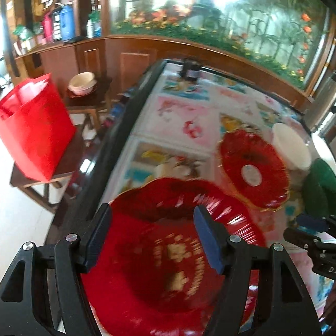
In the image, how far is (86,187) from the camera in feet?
0.643

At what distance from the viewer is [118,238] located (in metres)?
0.170

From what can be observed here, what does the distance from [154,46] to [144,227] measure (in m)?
1.206

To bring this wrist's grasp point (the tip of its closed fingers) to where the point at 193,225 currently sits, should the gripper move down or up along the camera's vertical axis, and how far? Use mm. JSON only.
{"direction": "down", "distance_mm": 37}

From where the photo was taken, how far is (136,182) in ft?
0.715

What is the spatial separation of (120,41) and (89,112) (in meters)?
0.679

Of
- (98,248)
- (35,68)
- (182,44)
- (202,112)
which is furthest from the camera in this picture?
(35,68)

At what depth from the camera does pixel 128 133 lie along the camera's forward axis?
26.6 centimetres

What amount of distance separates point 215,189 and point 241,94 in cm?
40.6

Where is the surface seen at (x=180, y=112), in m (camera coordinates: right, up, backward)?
(0.027, 0.116, -0.320)

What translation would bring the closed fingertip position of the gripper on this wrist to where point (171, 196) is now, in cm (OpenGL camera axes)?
(1.7, 0.3, -5.1)

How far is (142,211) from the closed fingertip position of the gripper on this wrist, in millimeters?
59

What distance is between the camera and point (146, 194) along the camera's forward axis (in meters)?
0.174

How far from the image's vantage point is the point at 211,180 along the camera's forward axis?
24.0 cm

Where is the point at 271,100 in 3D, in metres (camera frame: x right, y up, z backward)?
(0.401, 0.254, -0.475)

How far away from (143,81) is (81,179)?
0.990 ft

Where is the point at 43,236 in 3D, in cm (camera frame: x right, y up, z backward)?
(-72.7, -41.3, -66.7)

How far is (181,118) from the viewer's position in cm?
31.0

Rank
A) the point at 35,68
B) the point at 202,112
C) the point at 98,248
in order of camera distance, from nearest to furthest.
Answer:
the point at 98,248 < the point at 202,112 < the point at 35,68

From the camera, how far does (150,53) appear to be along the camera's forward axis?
3.176 feet

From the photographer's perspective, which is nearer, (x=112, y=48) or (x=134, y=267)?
(x=134, y=267)

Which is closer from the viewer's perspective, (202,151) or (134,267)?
(134,267)

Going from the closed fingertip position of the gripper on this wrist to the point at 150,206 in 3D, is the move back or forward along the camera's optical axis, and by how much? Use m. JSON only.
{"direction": "forward", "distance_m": 0.052}

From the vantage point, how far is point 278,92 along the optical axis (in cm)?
100.7

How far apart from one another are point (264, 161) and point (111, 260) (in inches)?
12.02

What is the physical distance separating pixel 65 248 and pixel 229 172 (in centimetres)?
24.3

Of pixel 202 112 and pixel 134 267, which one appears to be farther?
pixel 202 112
